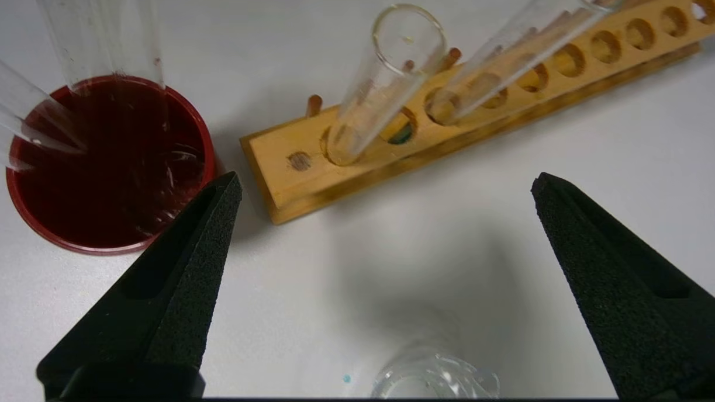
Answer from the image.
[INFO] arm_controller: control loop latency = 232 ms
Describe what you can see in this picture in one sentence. On a white surface, a wooden rack holds two clear tubes beside a red container with more clear tubes in it, while dark gripper fingers reach in from both sides and a clear object sits at the bottom edge.
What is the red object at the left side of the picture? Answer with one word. Cup
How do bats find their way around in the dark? Many bats use echolocation, making calls and listening for the echoes.
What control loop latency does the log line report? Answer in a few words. 232 ms
Is the red cup at column 103, row 182 or is the surface at column 580, row 332 the farther one from the camera? the surface at column 580, row 332
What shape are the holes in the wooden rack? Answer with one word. Round
